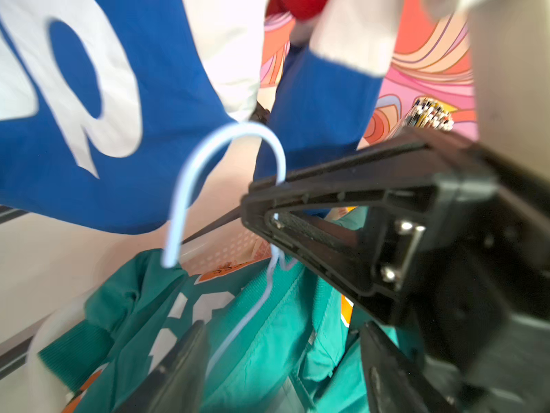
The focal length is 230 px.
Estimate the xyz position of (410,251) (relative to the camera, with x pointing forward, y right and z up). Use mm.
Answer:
(84, 50, -15)

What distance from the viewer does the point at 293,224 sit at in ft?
0.37

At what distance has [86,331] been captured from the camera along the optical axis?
0.20m

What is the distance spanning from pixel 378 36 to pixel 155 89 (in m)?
0.10

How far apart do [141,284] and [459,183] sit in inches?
9.60

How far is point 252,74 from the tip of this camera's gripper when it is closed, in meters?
0.11

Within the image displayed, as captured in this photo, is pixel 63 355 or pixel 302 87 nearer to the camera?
pixel 302 87

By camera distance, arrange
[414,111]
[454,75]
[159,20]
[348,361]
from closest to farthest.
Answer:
[159,20]
[348,361]
[414,111]
[454,75]

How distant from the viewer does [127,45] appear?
3.97 inches

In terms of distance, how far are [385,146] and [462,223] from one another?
0.04 metres

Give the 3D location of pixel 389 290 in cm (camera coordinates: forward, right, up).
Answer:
(9.4, 4.7, -3.2)

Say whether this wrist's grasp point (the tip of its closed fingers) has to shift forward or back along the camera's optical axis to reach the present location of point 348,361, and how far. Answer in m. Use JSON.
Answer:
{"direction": "forward", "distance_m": 0.103}

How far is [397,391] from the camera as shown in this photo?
0.07m

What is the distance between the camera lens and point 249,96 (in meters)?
0.12

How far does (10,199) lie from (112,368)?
148 mm

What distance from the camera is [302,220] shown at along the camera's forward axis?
11.2 cm

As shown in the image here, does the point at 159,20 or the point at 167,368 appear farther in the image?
the point at 159,20

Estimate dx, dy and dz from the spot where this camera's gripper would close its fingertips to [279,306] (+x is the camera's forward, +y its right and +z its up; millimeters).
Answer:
(91, 1, -26)

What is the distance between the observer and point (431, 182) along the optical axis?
7.1 cm

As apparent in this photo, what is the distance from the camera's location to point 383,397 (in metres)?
0.08

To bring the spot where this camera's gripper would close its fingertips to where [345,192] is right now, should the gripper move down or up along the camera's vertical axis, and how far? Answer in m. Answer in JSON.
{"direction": "up", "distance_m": 0.054}

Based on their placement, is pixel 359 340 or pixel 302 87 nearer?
pixel 302 87

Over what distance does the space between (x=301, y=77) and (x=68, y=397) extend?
0.27m

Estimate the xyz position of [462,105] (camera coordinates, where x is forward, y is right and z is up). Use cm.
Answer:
(48.9, 41.2, 20.6)

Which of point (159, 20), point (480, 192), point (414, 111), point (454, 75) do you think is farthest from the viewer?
point (454, 75)

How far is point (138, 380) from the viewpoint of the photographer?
16.9 centimetres

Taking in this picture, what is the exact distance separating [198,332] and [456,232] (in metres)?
0.10
